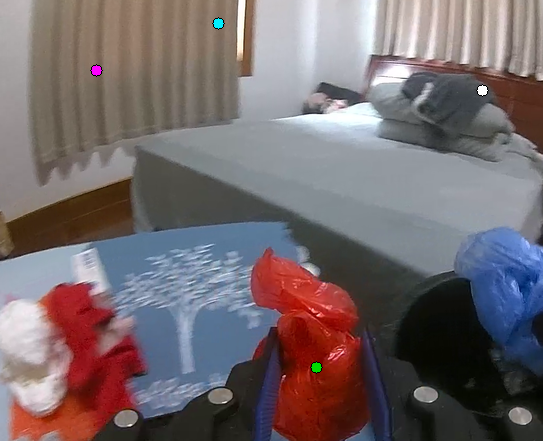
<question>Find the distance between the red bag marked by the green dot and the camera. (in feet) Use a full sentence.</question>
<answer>The red bag marked by the green dot appears at a camera distance of 0.3 feet.</answer>
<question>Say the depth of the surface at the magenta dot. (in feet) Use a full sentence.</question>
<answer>The distance from the camera to the surface at the magenta dot is 5.3 feet.</answer>
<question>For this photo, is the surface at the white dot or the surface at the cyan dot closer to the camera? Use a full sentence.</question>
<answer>Out of the surface at the white dot and the surface at the cyan dot, closest to the camera is the surface at the white dot.</answer>
